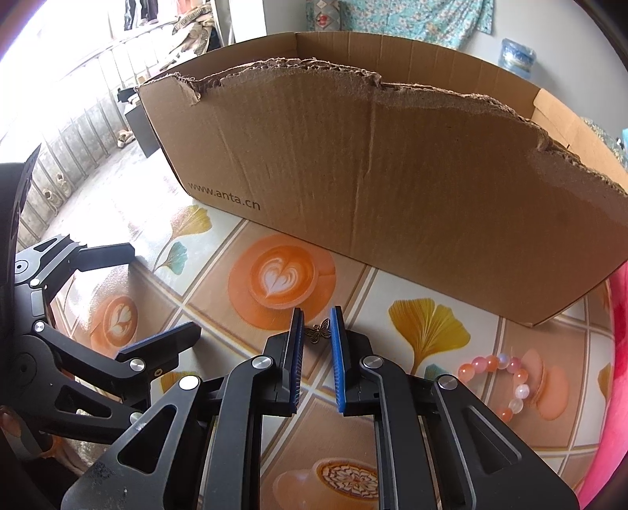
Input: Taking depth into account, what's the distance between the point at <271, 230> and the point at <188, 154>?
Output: Just about 81 mm.
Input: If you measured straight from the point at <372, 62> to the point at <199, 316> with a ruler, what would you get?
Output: That's roughly 299 mm.
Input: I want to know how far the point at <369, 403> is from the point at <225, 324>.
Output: Close to 96 mm.
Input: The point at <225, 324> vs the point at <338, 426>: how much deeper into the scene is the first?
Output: It's 32 mm farther away.
